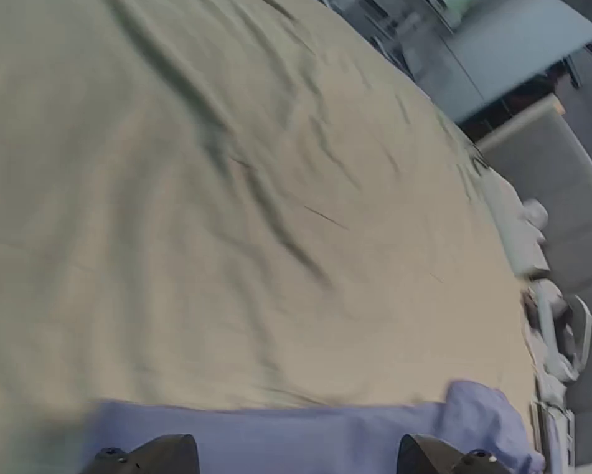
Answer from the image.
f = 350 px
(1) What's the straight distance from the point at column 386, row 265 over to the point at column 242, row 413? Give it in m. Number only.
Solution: 0.237
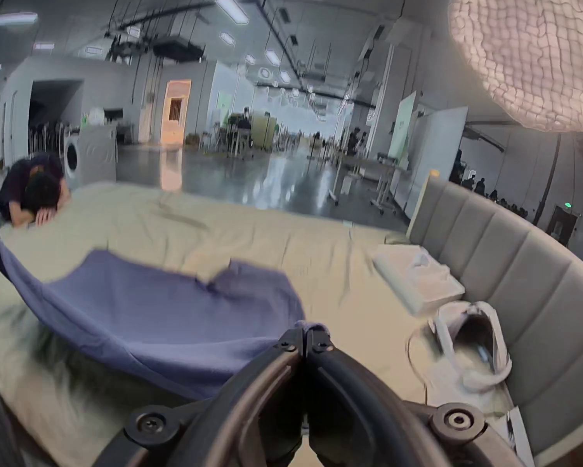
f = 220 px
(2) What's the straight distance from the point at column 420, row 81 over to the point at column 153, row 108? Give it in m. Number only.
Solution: 8.495
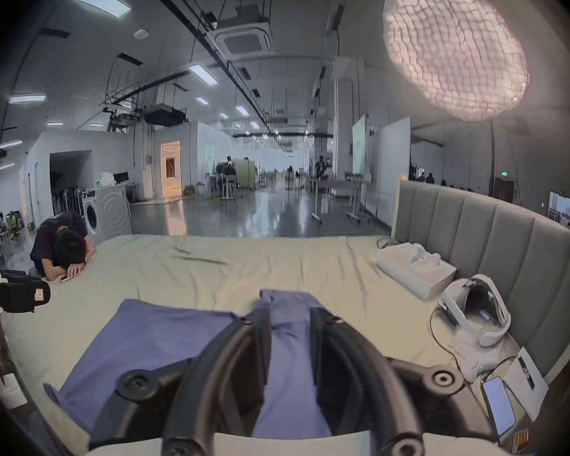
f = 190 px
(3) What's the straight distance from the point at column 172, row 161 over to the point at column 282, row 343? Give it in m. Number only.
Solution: 8.426
